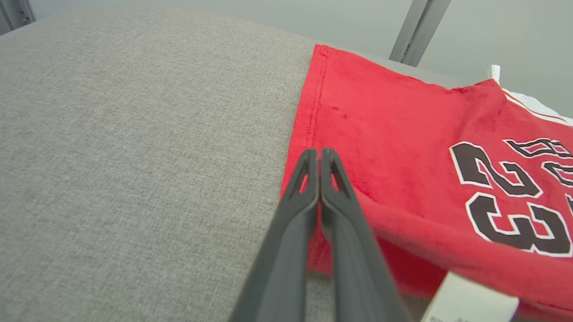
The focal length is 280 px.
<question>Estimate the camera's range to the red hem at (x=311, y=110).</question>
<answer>9 inches</answer>
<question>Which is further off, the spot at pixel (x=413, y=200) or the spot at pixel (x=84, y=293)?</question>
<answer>the spot at pixel (x=413, y=200)</answer>
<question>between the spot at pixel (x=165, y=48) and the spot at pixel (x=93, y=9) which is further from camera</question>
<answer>the spot at pixel (x=93, y=9)</answer>
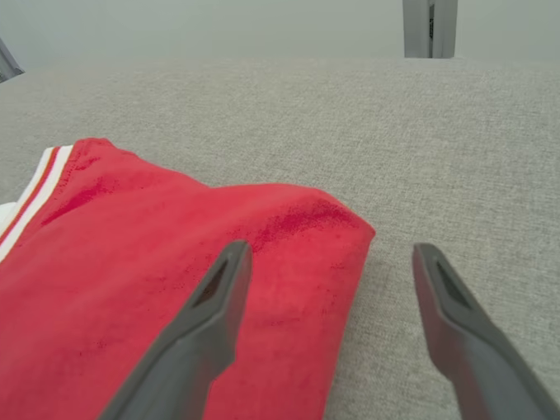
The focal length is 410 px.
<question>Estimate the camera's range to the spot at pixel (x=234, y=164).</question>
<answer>10 inches</answer>
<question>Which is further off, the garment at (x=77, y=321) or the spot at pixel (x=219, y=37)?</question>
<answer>the spot at pixel (x=219, y=37)</answer>
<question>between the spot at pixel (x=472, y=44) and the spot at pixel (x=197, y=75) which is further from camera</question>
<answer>the spot at pixel (x=472, y=44)</answer>
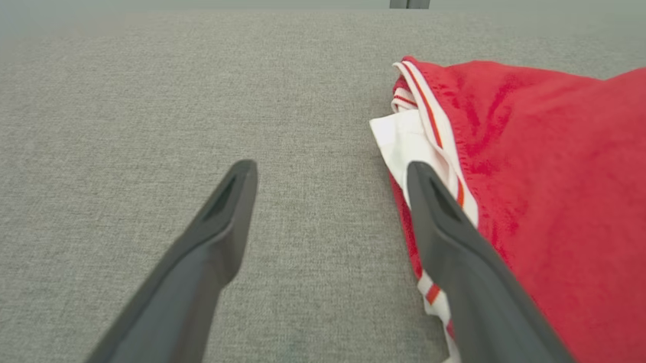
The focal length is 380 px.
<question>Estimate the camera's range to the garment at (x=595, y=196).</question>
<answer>6 inches</answer>
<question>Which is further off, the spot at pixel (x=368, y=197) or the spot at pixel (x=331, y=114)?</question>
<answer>the spot at pixel (x=331, y=114)</answer>
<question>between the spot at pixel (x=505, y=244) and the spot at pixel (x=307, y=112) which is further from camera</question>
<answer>the spot at pixel (x=307, y=112)</answer>
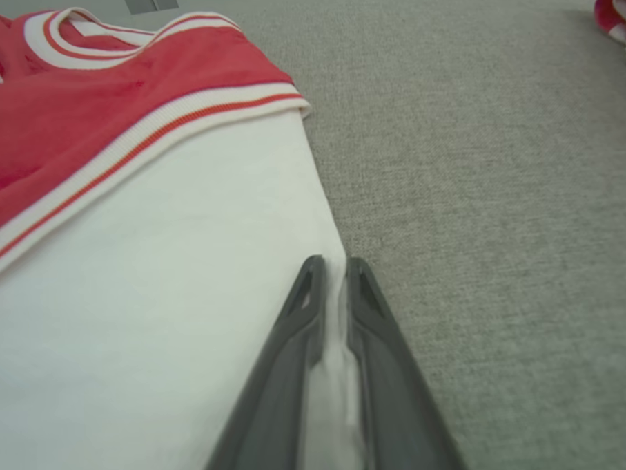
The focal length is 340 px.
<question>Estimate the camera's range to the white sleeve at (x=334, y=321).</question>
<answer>3 inches</answer>
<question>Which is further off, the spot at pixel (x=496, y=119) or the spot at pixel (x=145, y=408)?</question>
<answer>the spot at pixel (x=496, y=119)</answer>
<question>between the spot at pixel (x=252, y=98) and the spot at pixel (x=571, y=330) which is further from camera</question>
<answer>the spot at pixel (x=252, y=98)</answer>
